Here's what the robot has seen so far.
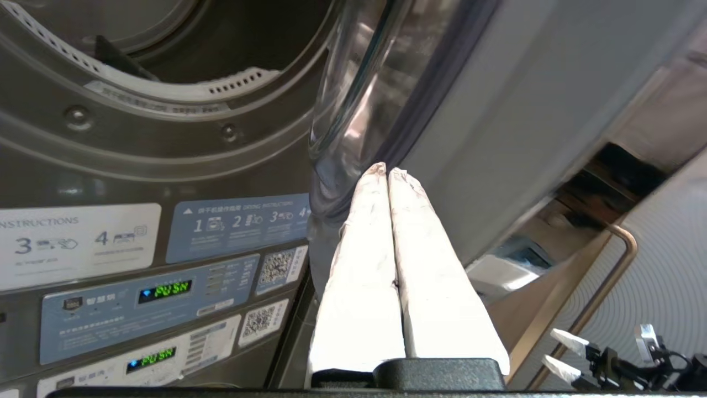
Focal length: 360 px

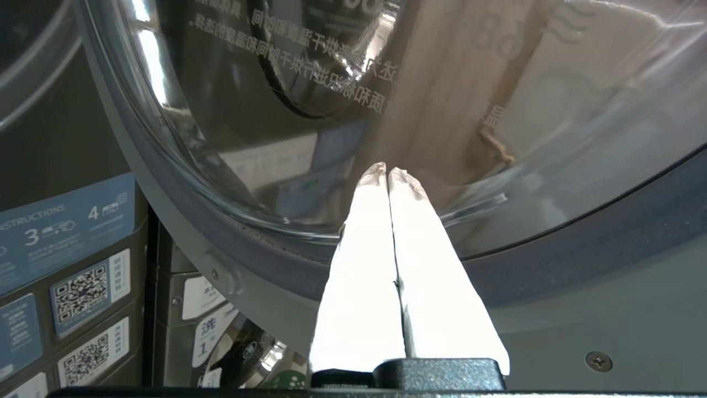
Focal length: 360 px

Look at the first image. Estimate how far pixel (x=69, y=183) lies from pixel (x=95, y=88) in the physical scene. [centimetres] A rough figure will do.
~10 cm

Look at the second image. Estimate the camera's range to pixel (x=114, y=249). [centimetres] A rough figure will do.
Looks like 49 cm.

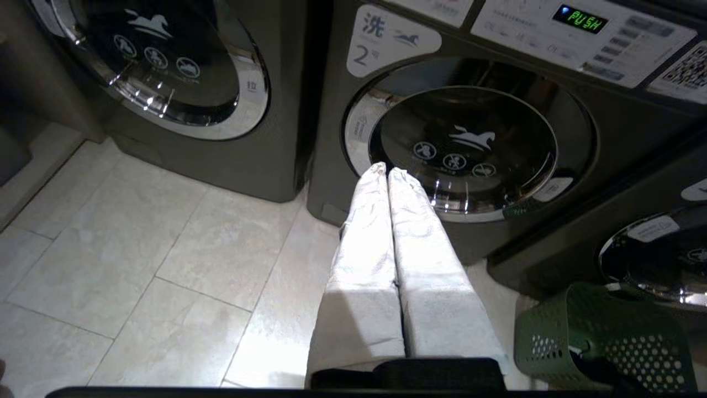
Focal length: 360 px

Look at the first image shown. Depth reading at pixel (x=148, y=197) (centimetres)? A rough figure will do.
I'd say 42 cm.

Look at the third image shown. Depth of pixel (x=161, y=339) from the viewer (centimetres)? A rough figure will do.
The depth is 109 cm.

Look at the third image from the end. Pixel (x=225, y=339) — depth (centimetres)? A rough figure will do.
It's 66 cm away.

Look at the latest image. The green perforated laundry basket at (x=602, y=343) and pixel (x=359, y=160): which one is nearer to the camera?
Pixel (x=359, y=160), it seems.

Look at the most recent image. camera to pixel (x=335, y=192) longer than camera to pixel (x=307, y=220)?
No

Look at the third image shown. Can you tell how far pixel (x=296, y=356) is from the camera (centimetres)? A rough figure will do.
I'd say 112 cm.

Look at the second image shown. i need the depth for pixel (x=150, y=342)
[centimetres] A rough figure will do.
Close to 72 cm.

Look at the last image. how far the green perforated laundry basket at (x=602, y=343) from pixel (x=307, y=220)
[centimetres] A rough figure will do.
I'd say 113 cm.

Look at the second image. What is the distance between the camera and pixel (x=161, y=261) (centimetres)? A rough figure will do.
Somewhere near 63 cm.

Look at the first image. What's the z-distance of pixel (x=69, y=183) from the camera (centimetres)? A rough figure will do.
It's about 36 cm away.

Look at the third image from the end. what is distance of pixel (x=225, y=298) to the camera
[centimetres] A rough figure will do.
It's 60 cm away.

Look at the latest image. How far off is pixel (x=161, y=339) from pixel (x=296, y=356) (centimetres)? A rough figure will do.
Around 41 cm.

